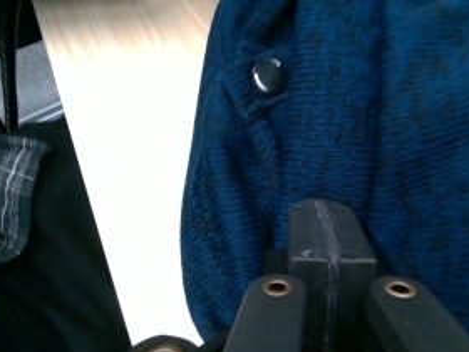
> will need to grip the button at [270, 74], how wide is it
1.2 centimeters
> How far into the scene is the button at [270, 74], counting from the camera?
12.8 centimeters
